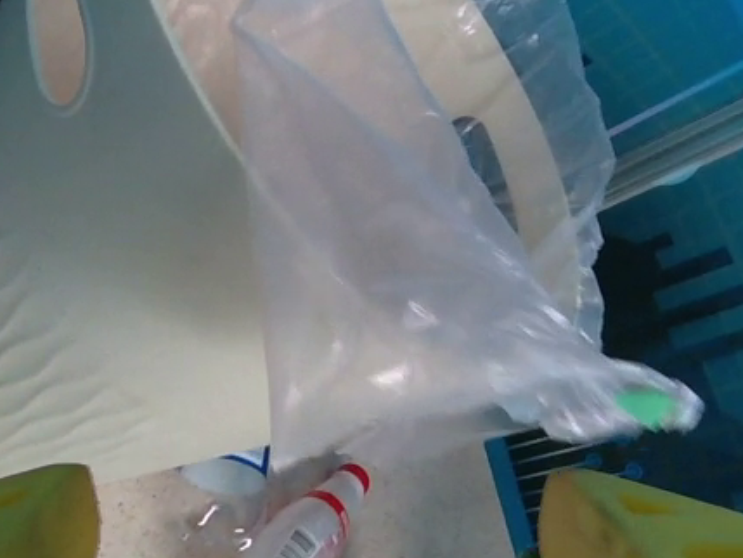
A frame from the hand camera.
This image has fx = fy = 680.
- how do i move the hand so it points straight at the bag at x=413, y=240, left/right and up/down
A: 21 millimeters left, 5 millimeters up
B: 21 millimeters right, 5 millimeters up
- B
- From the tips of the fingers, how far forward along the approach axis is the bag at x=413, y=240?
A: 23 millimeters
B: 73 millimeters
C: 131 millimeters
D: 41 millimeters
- B
